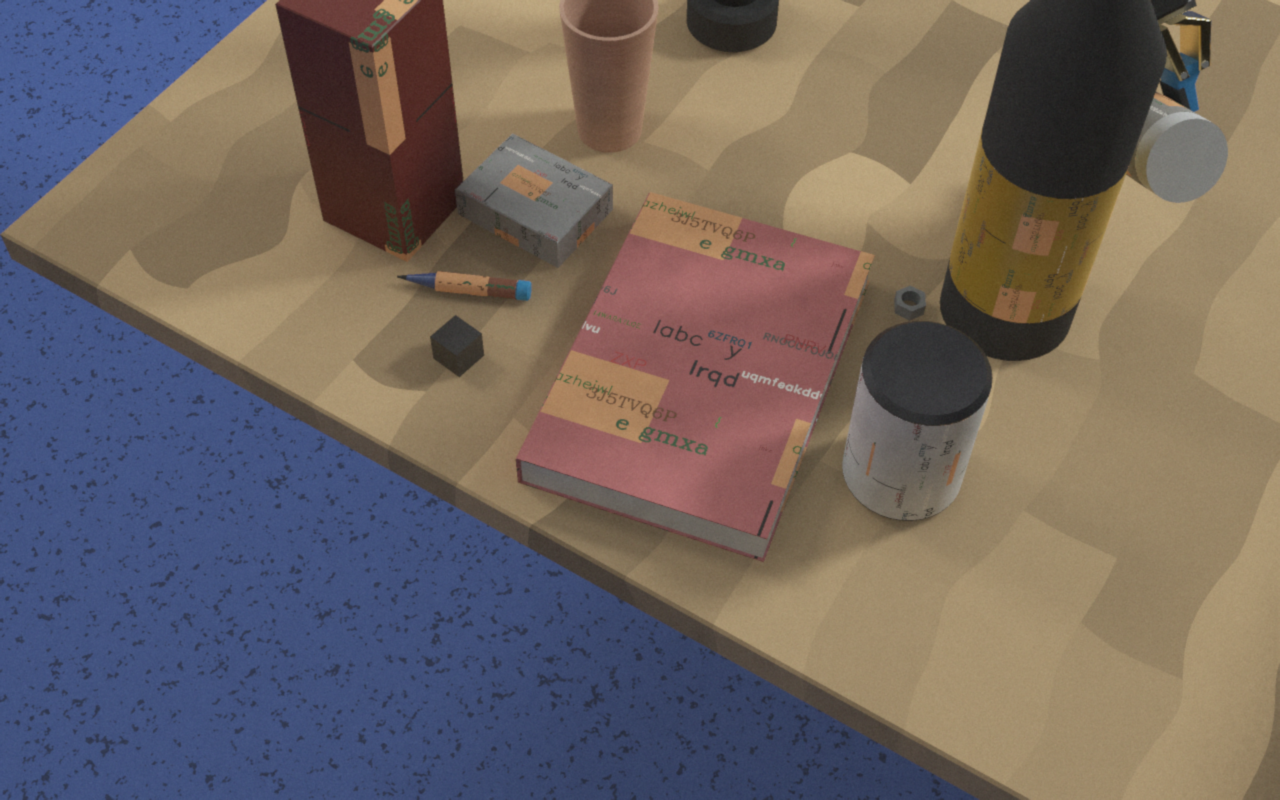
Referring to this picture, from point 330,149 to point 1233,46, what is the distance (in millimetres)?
688

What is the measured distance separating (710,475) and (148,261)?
0.422 meters

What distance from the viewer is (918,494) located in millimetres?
962

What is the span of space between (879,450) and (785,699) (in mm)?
750

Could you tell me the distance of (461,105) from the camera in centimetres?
119.5

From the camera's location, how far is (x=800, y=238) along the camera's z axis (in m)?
1.086

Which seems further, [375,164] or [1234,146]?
[1234,146]

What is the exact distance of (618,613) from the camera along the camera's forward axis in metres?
1.694

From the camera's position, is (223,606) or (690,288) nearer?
(690,288)

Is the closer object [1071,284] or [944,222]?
[1071,284]

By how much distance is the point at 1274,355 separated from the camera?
1.068 metres

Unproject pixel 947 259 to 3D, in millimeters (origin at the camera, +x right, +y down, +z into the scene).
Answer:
(211, -96, 1113)

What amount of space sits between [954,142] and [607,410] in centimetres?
36.0

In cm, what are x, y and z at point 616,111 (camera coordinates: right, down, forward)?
(-1.6, -20.1, 113.1)

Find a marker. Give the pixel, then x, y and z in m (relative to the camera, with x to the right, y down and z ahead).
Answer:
[473,284], at (-0.111, -0.077, 1.081)

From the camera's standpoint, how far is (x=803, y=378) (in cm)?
101.9

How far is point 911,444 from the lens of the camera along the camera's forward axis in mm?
921

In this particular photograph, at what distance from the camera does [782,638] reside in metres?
0.943

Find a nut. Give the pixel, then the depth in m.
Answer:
(910,296), 1.088 m
